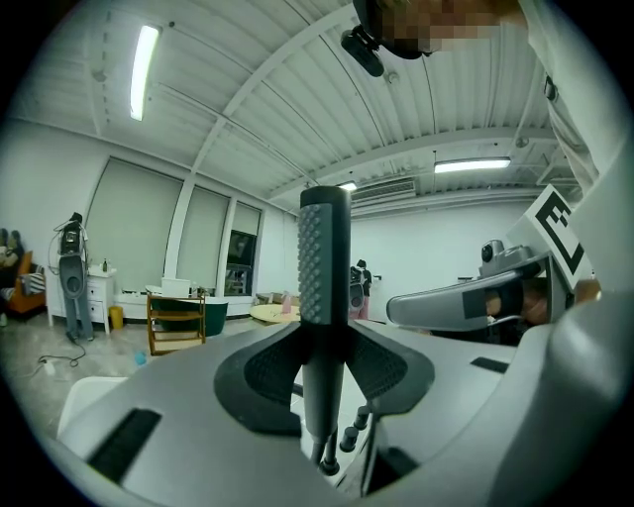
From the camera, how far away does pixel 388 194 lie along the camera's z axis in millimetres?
2502

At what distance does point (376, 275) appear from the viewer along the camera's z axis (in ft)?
9.990

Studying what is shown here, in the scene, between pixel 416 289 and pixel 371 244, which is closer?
pixel 416 289

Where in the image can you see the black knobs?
(348, 435)

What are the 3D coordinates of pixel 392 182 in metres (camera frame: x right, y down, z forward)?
(1.289, -1.204, 2.324)

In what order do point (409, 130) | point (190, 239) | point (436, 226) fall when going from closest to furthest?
point (409, 130), point (190, 239), point (436, 226)

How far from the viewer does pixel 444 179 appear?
6.741 feet

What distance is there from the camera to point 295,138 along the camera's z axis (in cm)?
168.2

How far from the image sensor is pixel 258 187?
113.83 inches

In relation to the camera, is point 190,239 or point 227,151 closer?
point 227,151

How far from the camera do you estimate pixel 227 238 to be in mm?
2611

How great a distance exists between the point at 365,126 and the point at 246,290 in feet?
11.605

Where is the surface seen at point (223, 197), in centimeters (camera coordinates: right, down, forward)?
(-191.7, -108.4, 260.8)

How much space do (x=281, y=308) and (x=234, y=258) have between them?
6.577ft

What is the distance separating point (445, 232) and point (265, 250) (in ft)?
12.358

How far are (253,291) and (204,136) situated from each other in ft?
9.646

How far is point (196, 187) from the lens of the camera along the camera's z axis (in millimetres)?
2152

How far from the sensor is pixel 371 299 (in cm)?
305.3
